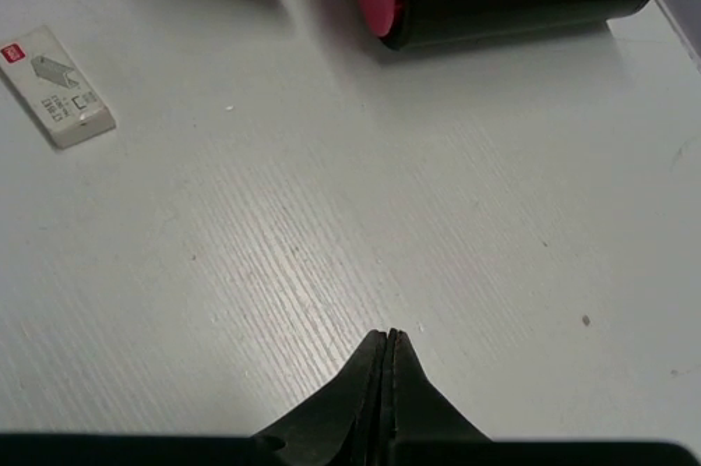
[request] Guess how far the small white eraser is from the lens. (Unit: inches) Leave out the unit.
[reply] 10.6
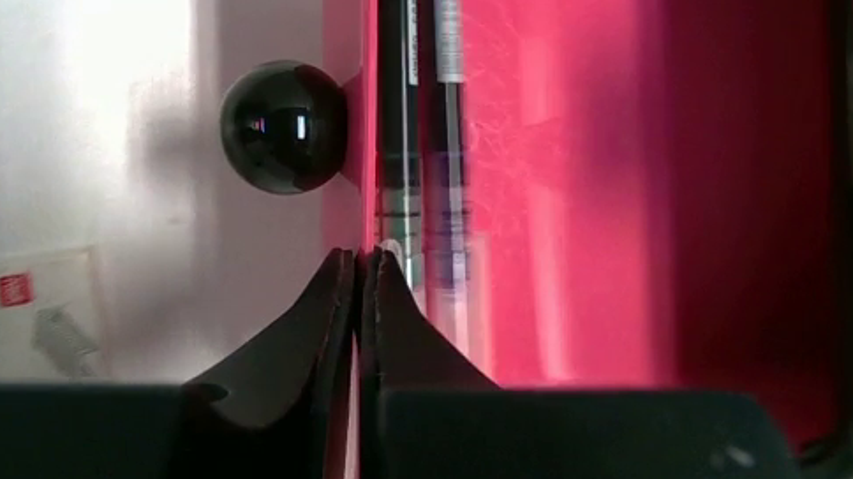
[request] Guess how far the small white eraser is from the lens. (Unit: inches) Leave out the unit.
[reply] 7.5
